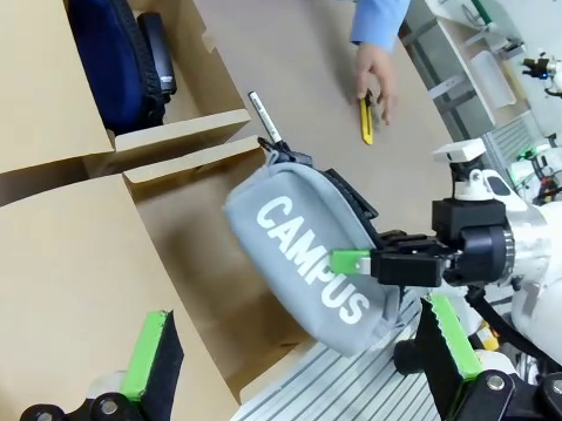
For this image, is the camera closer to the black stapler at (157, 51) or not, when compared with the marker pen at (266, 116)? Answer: Yes.
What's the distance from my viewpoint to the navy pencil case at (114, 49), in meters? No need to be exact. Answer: 0.41 meters.
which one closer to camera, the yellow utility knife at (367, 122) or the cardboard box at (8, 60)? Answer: The cardboard box.
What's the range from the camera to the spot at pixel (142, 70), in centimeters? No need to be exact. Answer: 41 centimeters.
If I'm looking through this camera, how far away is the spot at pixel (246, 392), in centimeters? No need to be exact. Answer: 38 centimeters.
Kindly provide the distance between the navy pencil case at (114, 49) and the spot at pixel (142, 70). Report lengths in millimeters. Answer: 43 millimeters.
